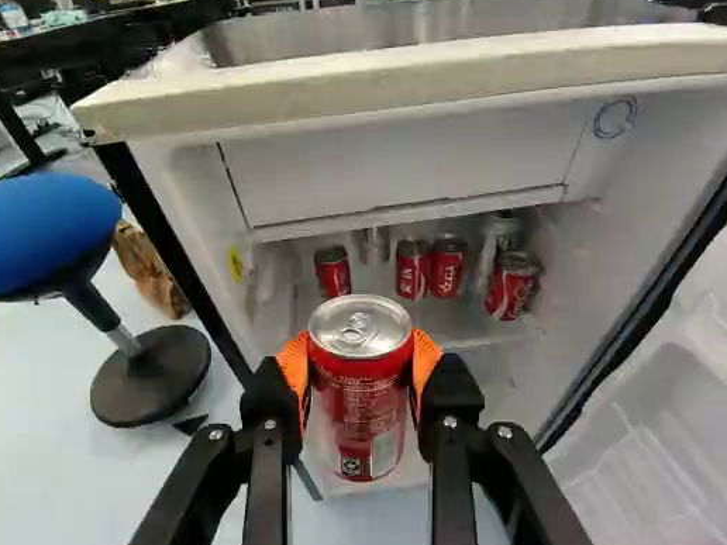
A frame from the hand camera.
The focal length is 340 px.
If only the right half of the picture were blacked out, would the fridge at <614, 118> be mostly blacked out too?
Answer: yes
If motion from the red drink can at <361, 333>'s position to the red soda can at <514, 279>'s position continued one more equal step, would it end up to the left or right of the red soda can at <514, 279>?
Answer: right
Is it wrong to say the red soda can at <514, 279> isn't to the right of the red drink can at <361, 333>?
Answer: yes
